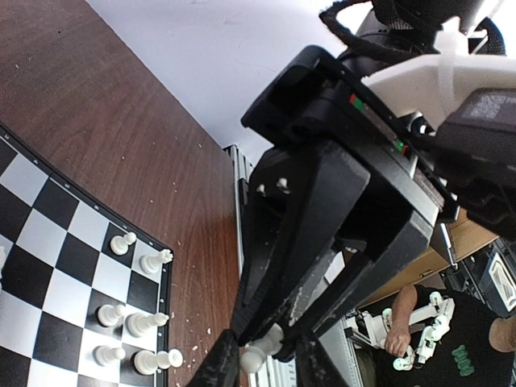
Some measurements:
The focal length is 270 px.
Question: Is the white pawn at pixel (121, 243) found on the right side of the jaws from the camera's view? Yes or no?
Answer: no

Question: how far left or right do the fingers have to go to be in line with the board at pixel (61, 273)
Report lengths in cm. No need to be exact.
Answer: left: 14 centimeters

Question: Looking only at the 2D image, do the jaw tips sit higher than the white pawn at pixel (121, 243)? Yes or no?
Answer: no

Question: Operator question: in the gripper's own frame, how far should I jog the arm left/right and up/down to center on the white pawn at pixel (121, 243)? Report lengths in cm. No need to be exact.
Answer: left: 12 centimeters and down: 3 centimeters

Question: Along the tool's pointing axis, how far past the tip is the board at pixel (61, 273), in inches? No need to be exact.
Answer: about 2 inches

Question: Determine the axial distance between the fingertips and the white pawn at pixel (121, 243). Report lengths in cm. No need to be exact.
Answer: about 10 centimeters

